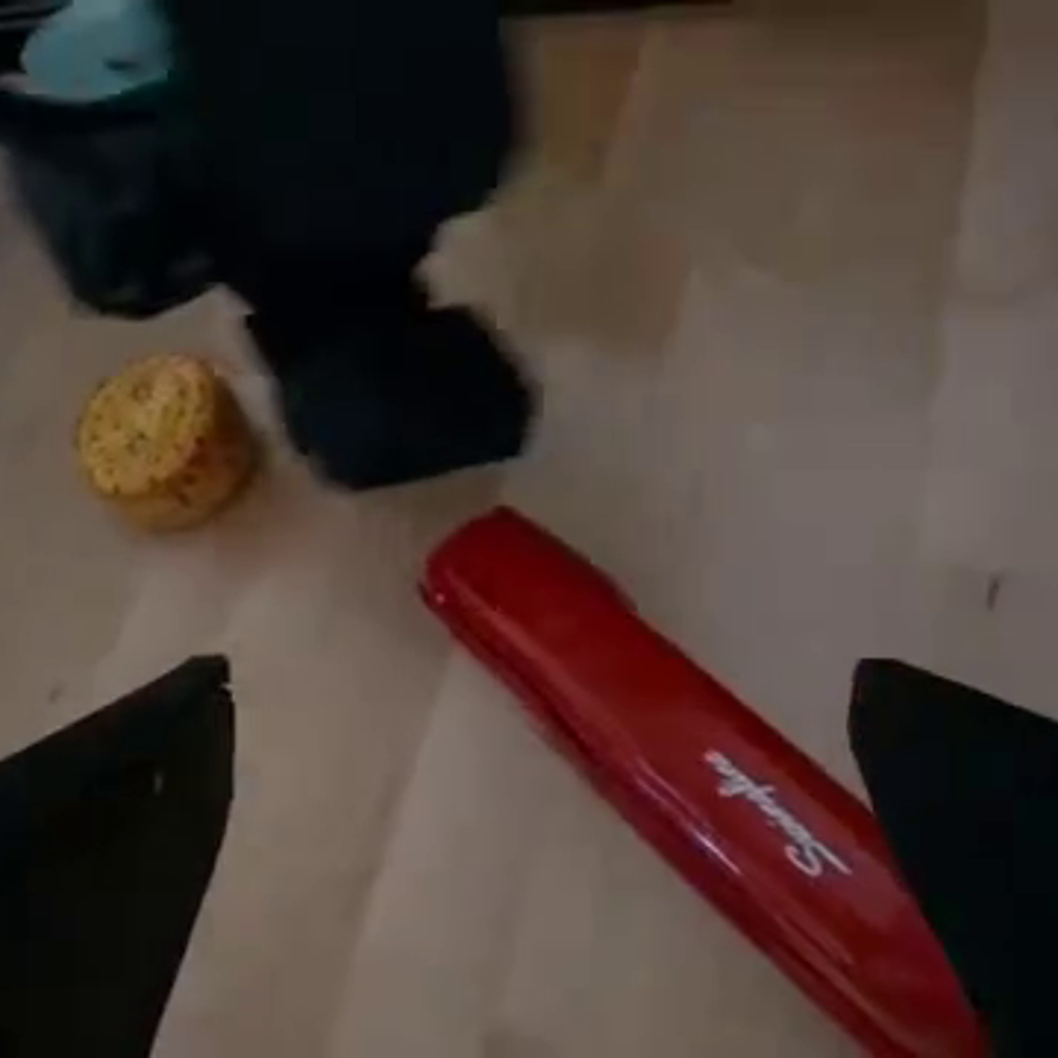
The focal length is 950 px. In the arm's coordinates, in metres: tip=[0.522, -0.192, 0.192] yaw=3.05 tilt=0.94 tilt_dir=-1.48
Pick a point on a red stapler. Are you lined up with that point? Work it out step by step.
Red stapler: pixel (689, 771)
Where the gripper would land, going straight down: (654, 950)
Offset right in the picture ≈ 0.015 m
Offset up in the picture ≈ 0.031 m
Picture right, in the arm's axes = (cos(yaw), sin(yaw)) = (cos(3.05), sin(3.05)) = (-0.996, 0.091)
Picture up, in the arm's axes = (-sin(yaw), cos(yaw)) = (-0.091, -0.996)
Move = offset right × picture right + offset up × picture up = 0.015 × (-0.996, 0.091) + 0.031 × (-0.091, -0.996) = (-0.018, -0.030) m
New position = tip + move = (0.522, -0.192) + (-0.018, -0.030) = (0.504, -0.222) m
Length of the move = √((-0.018)² + (-0.030)²) = 0.035 m
Lined up (within 0.02 m)? 0.035 ≥ 0.02, so no
